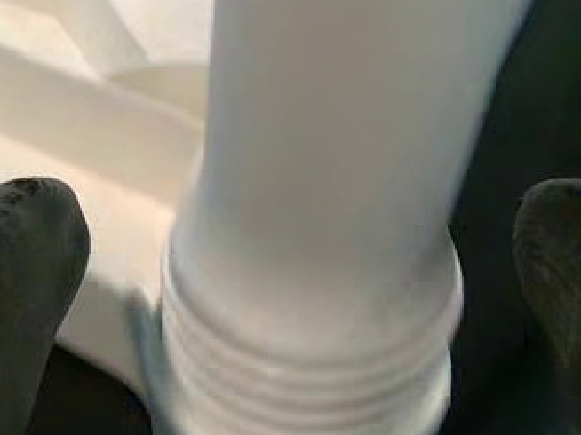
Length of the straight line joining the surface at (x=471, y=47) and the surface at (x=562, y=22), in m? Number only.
0.266
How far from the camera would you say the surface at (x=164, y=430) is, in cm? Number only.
12.2
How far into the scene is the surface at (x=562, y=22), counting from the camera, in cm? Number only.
32.2
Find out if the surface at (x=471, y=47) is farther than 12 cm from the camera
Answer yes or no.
No.
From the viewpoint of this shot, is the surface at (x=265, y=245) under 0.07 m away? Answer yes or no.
No.
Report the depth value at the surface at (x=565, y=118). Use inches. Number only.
10.1
